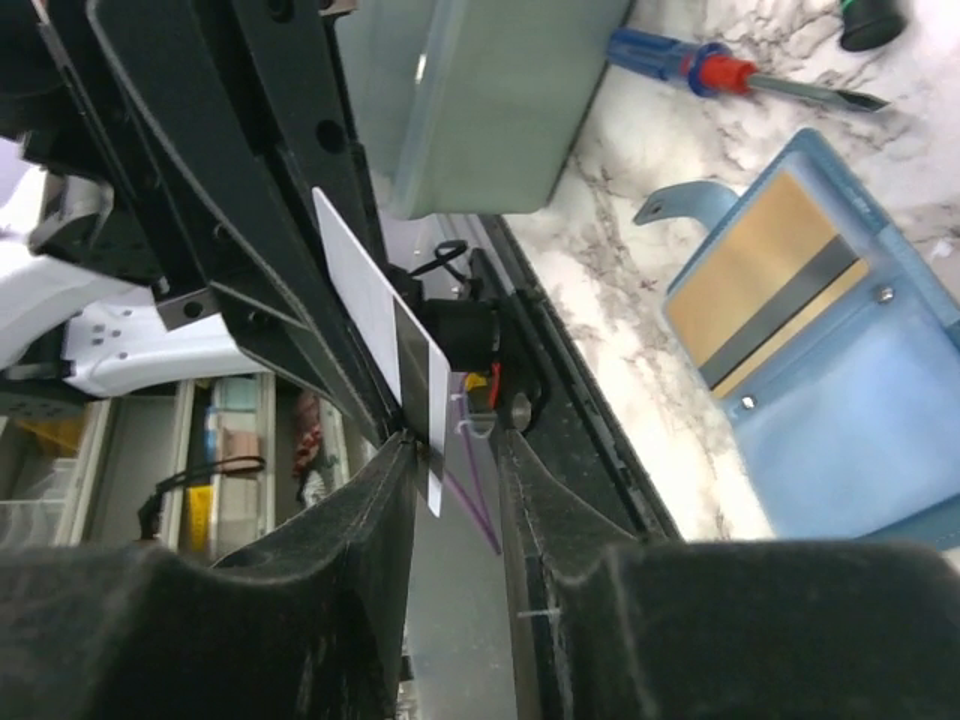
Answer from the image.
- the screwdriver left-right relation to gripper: Right
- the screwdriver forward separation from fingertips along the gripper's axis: 194 millimetres
